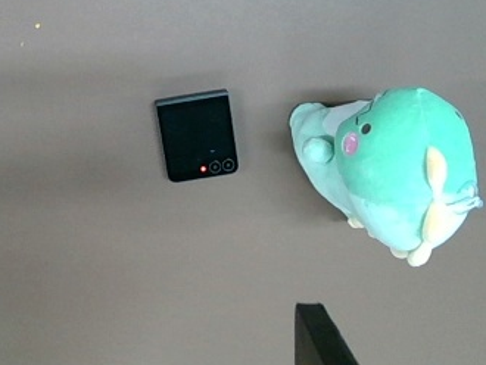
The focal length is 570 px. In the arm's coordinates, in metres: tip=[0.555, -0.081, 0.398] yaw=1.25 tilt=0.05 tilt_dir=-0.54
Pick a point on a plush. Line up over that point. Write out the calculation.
Plush: pixel (389, 158)
Where the gripper would land: (154, 103)
Error right in the picture ≈ 0.164 m
Error up in the picture ≈ -0.014 m
Picture right, in the arm's axes = (cos(yaw), sin(yaw)) = (cos(1.25), sin(1.25)) = (0.315, 0.949)
Picture up, in the arm's axes = (-sin(yaw), cos(yaw)) = (-0.949, 0.315)
Move = error right · picture right + error up · picture up = 0.164 · (0.315, 0.949) + (-0.014) · (-0.949, 0.315) = (0.065, 0.151) m
New position = tip + move = (0.555, -0.081) + (0.065, 0.151) = (0.620, 0.070) m
Length of the move = √(0.065² + 0.151²) = 0.164 m
Already lined up (within 0.02 m)? 0.164 ≥ 0.02, so no
